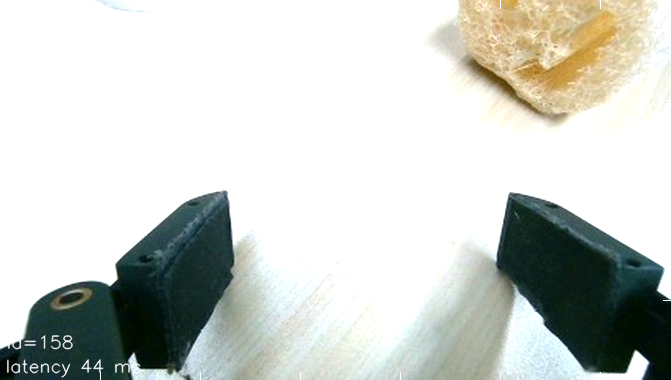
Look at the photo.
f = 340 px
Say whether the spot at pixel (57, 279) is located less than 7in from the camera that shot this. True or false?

true

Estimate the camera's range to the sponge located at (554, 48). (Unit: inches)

4.3

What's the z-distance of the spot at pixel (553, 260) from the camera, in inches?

2.9

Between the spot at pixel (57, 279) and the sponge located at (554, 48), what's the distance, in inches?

6.7

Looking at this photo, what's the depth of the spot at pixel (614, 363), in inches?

2.5

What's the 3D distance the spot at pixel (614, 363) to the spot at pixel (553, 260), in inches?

0.8

